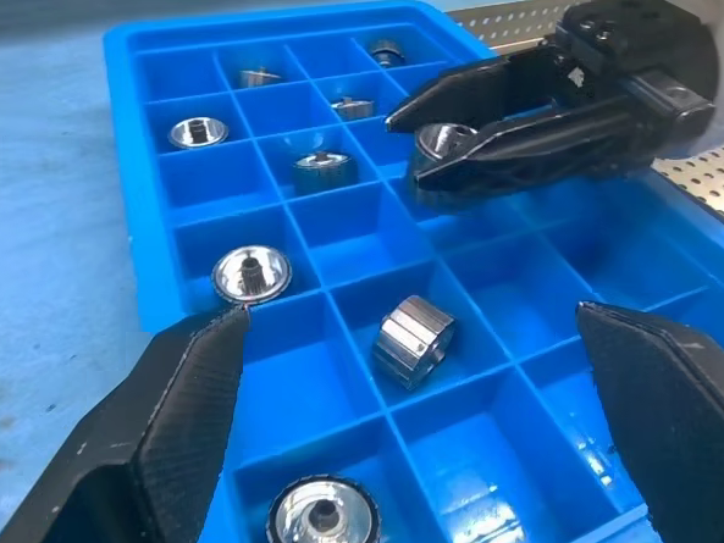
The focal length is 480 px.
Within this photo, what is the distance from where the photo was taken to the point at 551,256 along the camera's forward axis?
0.225 m

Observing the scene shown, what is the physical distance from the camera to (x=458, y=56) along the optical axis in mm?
336

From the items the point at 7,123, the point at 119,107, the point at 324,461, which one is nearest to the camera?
the point at 324,461

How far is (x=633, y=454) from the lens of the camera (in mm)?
83

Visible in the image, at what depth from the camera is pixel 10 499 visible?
172mm

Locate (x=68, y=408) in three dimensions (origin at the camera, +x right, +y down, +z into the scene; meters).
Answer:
(-0.121, 0.057, 0.197)

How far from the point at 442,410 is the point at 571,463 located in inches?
1.91

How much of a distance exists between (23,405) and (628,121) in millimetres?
258

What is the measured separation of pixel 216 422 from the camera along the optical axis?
3.22 inches

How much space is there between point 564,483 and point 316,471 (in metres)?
0.088

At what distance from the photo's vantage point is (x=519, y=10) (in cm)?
46.4

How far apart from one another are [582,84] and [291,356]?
0.166 m

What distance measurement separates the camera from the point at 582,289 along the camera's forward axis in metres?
0.212

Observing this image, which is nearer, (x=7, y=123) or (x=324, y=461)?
(x=324, y=461)

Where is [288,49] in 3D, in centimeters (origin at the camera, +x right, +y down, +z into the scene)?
(-5.1, -15.5, 33.6)

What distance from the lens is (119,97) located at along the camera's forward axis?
26.9 centimetres

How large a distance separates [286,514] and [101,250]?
0.591 ft

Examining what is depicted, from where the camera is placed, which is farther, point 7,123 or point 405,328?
point 7,123

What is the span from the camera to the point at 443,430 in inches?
7.75

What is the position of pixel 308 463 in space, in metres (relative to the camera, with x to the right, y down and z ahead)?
(-0.019, 0.067, 0.167)

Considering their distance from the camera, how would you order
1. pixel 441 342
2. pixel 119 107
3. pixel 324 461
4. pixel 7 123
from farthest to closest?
pixel 7 123 → pixel 119 107 → pixel 441 342 → pixel 324 461

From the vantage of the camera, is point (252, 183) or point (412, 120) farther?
point (252, 183)

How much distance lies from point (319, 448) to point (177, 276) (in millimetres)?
86
